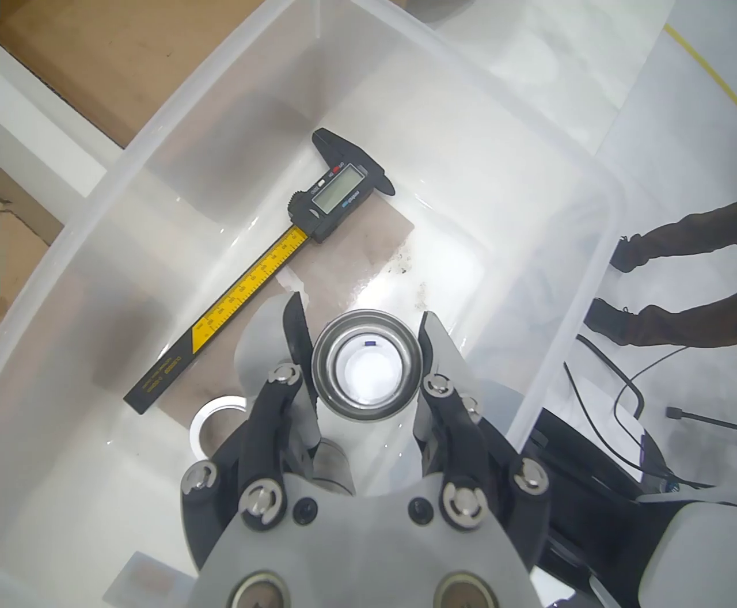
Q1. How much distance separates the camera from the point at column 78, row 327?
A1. about 122 millimeters

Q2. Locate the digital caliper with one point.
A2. column 269, row 259

